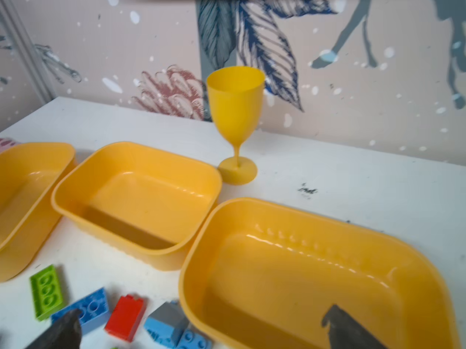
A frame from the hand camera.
farther from the fingertips — the tray at x=277, y=261 or the small green brick at x=48, y=299? Format: JSON Answer: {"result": "small green brick"}
Can you tell me which way the gripper should slide sideways to avoid the red lego at x=122, y=325? Format: JSON Answer: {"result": "right"}
Image question: is the red lego at x=122, y=325 up or down from the tray at x=277, y=261? Format: JSON Answer: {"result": "down"}
